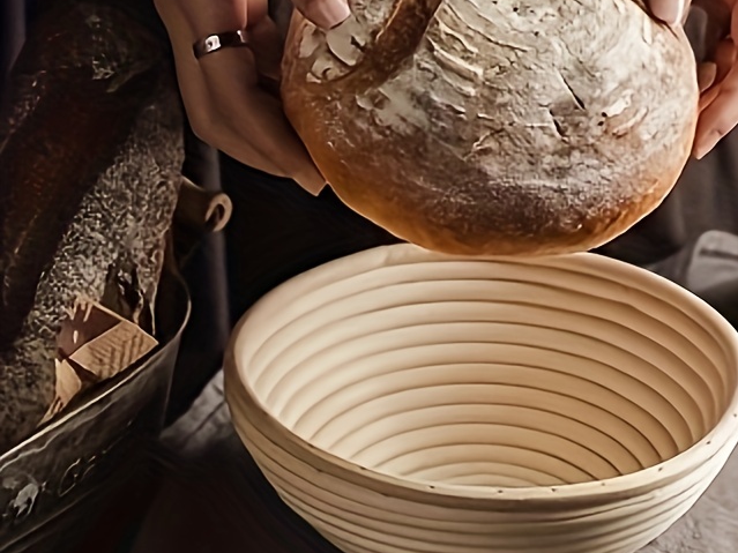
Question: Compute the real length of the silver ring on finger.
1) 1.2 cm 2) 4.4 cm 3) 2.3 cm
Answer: 3

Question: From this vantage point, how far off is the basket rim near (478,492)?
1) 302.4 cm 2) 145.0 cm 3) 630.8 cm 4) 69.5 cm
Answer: 4

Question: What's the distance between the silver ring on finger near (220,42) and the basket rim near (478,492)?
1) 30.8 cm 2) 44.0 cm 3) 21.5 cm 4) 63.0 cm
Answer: 3

